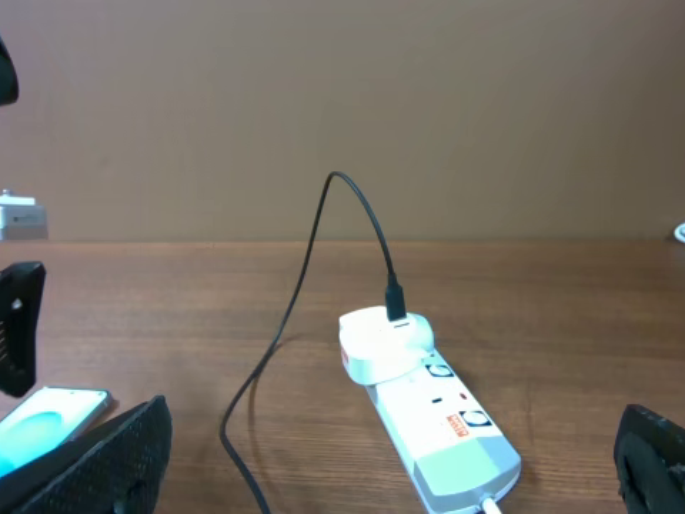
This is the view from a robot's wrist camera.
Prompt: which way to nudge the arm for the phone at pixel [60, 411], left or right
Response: left

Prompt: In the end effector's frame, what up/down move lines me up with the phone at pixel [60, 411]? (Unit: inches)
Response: down 7.3 in

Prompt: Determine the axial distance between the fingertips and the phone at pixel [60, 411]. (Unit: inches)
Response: 7.8 in

